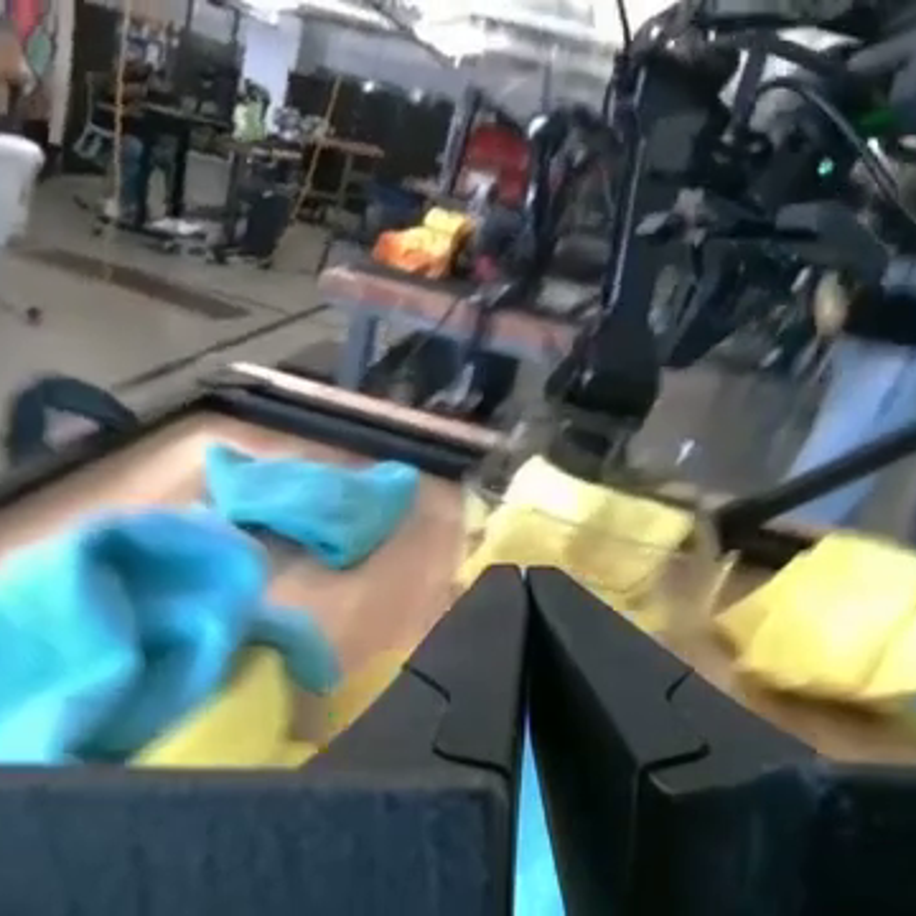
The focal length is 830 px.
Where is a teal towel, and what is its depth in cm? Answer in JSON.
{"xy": [334, 507], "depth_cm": 60.7}
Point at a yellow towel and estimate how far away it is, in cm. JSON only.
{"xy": [876, 627], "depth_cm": 55.8}
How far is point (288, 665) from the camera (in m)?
0.389
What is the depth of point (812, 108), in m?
0.458
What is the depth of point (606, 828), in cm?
6.9
